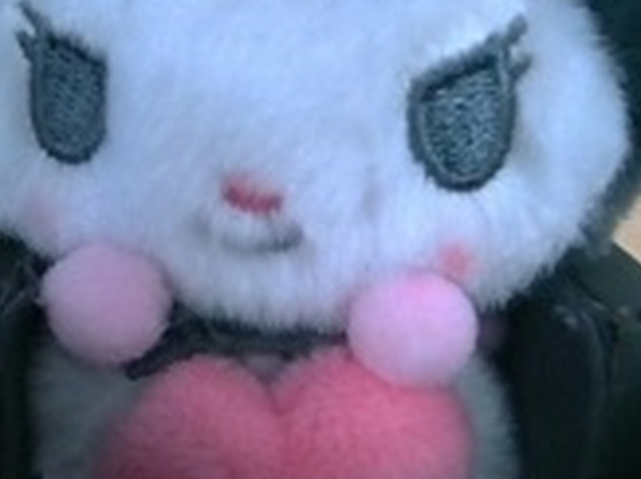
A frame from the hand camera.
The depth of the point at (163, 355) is 7.9cm.
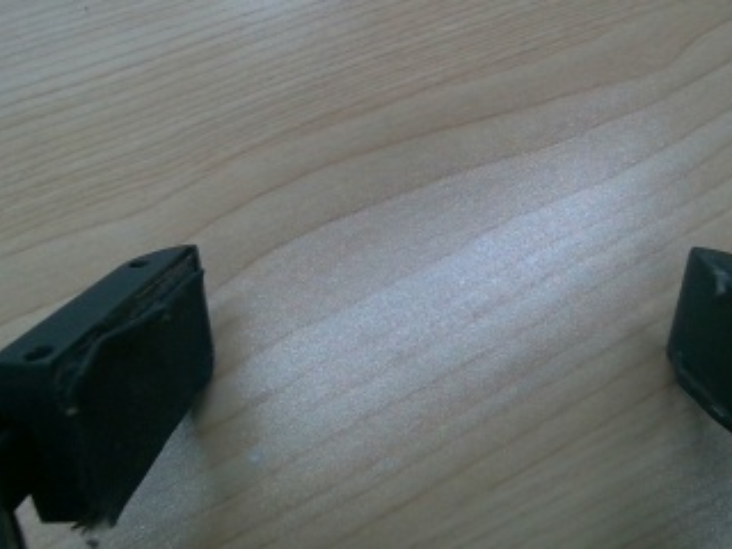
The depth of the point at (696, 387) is 8.8cm.
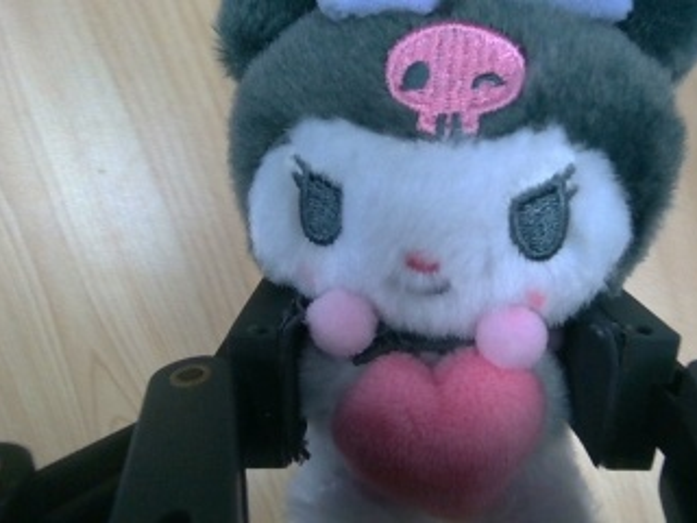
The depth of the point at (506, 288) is 7.2cm.
